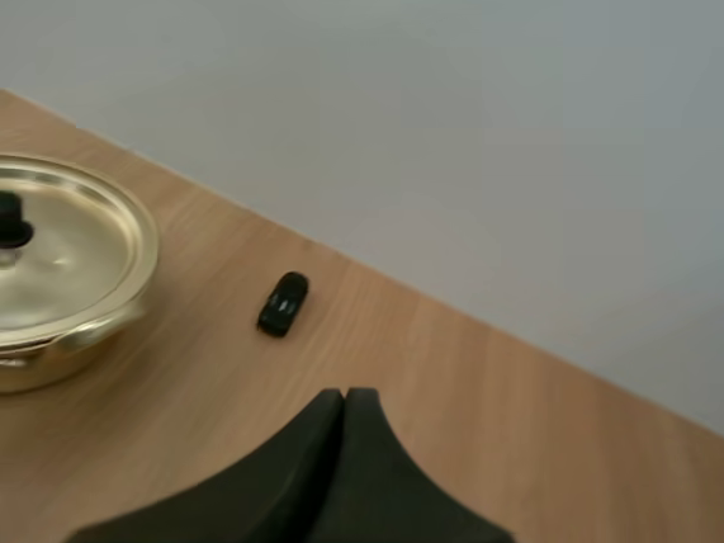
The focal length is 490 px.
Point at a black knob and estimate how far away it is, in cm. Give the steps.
Position in the image: (13, 232)
Edge pixels: (14, 193), (14, 248)
Span in pixels = 248 - 193 = 55 px
Actual span ≈ 3.2 cm
Depth = focal length × actual span / span in pixels = 490 × 3.2 / 55 = 28.5 cm
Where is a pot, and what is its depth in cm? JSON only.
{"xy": [75, 237], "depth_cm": 31.7}
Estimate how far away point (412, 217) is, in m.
0.478
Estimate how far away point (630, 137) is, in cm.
38.9
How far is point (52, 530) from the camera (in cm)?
26.3
